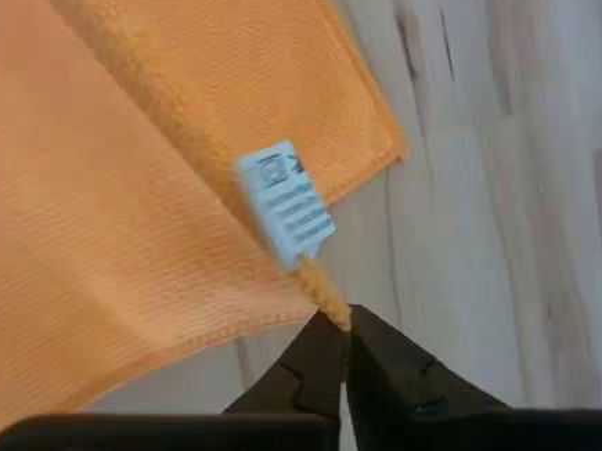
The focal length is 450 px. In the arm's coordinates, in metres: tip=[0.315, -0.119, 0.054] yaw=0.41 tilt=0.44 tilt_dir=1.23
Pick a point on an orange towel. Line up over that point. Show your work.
Orange towel: pixel (58, 264)
Where the gripper would land: (279, 291)
Offset right in the image ≈ -0.072 m
Offset up in the image ≈ 0.010 m
Image right, in the arm's axes = (cos(yaw), sin(yaw)) = (cos(0.41), sin(0.41)) = (0.917, 0.399)
Image up, in the arm's axes = (-sin(yaw), cos(yaw)) = (-0.399, 0.917)
Move = offset right × image right + offset up × image up = -0.072 × (0.917, 0.399) + 0.010 × (-0.399, 0.917) = (-0.070, -0.020) m
Goal = tip + move = (0.315, -0.119) + (-0.070, -0.020) = (0.245, -0.139) m
Length of the move = √((-0.070)² + (-0.020)²) = 0.073 m
Already lined up (within 0.02 m)? 0.073 ≥ 0.02, so no
